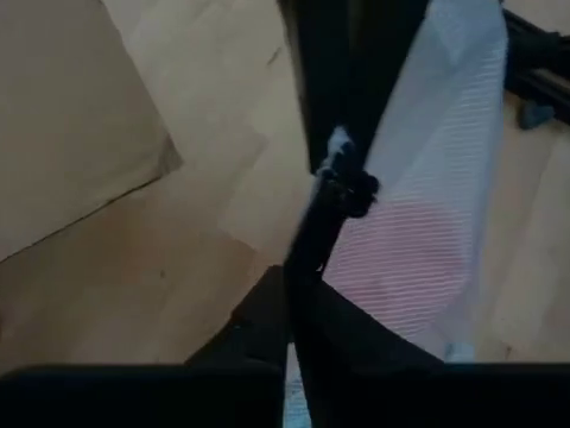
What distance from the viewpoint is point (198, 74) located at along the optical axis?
363 millimetres

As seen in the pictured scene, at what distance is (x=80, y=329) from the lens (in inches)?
11.29

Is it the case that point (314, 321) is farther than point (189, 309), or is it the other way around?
point (189, 309)

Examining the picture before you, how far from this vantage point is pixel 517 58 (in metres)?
0.408

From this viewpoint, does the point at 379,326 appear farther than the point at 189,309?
No

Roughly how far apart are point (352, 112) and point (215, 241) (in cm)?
25.9

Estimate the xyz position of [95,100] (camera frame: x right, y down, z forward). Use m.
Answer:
(-0.078, -0.046, 0.152)

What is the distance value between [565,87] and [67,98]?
0.495m

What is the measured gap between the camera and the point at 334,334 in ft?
0.225

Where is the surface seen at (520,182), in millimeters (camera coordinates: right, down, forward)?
(237, -32, 404)

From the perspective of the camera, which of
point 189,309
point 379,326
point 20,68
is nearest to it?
point 379,326

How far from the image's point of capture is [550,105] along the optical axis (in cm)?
43.0

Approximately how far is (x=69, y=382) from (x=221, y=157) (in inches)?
12.70

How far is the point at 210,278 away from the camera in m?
0.317

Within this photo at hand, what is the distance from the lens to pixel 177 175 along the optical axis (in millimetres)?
334

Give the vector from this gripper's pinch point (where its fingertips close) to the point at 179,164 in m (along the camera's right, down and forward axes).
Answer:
(-0.045, -0.040, 0.043)

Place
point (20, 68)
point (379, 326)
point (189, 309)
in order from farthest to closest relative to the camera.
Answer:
point (189, 309) → point (20, 68) → point (379, 326)

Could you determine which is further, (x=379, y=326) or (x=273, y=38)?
(x=273, y=38)

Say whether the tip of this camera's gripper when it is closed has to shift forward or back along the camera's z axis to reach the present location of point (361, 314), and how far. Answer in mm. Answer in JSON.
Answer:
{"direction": "back", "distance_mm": 33}

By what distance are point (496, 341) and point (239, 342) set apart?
1.190 ft

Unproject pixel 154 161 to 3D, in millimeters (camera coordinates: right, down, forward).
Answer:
(-52, -21, 150)

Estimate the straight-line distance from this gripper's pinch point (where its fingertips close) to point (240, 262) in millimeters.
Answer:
221

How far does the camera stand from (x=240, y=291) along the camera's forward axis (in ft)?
1.049

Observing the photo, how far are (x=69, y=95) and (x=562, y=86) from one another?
0.486m

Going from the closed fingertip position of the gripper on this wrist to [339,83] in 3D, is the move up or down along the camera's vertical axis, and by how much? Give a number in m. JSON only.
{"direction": "up", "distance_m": 0.047}

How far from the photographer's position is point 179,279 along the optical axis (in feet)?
1.023
